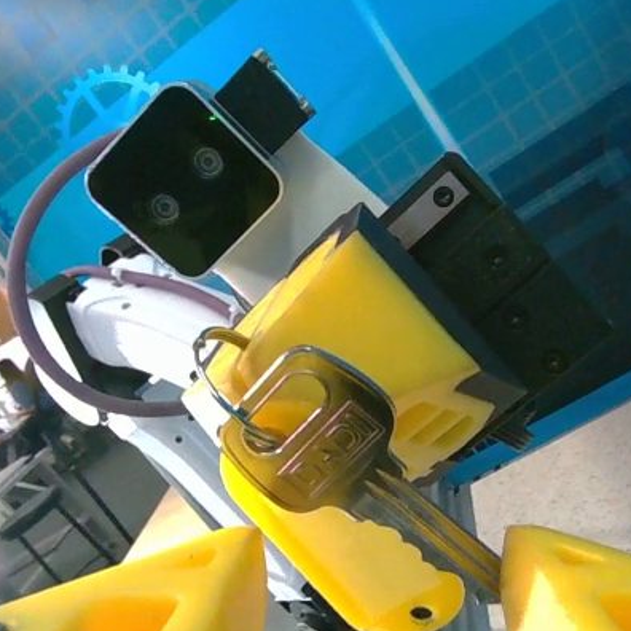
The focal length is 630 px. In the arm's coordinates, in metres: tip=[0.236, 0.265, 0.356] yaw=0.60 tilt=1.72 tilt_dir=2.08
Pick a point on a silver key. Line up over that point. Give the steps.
Silver key: at (319, 423)
Where the gripper would land: (382, 556)
Offset right in the image ≈ 0.004 m
Offset up in the image ≈ 0.001 m
Image right, in the arm's axes = (cos(yaw), sin(yaw)) = (cos(0.60), sin(0.60)) = (0.825, 0.565)
Image up, in the arm's axes = (-sin(yaw), cos(yaw)) = (-0.565, 0.825)
Move = offset right × image right + offset up × image up = 0.004 × (0.825, 0.565) + 0.001 × (-0.565, 0.825) = (0.003, 0.003) m
New position = tip + move = (0.236, 0.265) + (0.003, 0.003) = (0.239, 0.268) m
Distance to move = √(0.003² + 0.003²) = 0.004 m
Lined up before moving (within 0.02 m)? 0.004 < 0.02, so yes
